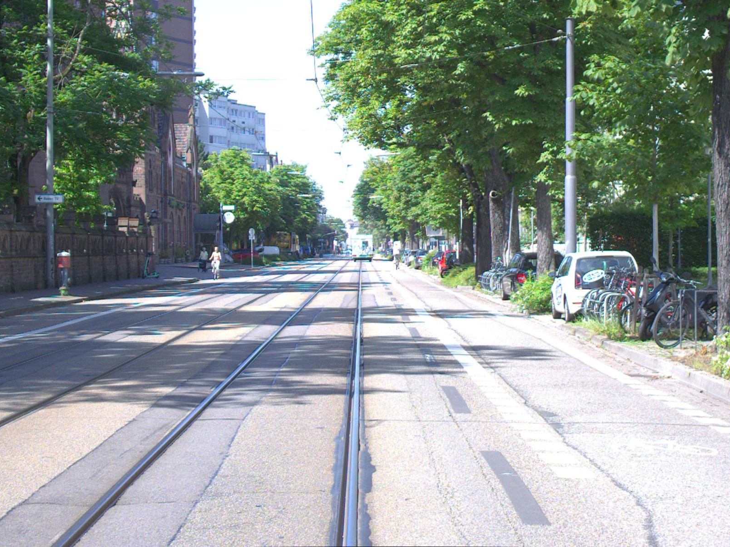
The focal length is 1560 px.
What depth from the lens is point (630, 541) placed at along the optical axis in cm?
819

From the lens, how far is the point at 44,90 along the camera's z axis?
197 feet

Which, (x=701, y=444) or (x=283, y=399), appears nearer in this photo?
(x=701, y=444)

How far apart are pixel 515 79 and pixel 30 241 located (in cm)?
1805

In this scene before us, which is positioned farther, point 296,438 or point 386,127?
point 386,127

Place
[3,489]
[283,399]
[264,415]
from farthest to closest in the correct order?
1. [283,399]
2. [264,415]
3. [3,489]

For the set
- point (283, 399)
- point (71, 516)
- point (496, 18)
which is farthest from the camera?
point (496, 18)

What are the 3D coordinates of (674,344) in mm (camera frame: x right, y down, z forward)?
(4427, 1010, 22357)

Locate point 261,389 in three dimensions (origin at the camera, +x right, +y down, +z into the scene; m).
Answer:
(-1.11, 1.25, 16.83)

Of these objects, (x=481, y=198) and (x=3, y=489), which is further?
(x=481, y=198)

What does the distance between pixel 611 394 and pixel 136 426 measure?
566 cm

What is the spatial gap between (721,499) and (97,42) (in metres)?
55.1

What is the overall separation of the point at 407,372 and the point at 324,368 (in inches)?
47.7

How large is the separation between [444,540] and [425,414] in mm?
6250

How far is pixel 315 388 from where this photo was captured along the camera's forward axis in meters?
16.8

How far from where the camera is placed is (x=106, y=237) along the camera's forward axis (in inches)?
2525

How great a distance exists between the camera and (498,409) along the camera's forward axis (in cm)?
1496

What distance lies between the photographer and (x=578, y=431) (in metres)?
13.3

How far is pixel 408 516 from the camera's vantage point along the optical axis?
29.1 feet

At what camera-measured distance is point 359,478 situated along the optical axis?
1043 centimetres

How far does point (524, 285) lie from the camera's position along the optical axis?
4460 cm

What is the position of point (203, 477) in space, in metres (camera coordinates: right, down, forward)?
(-1.08, 1.35, 10.45)

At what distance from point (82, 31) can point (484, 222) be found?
20.6m
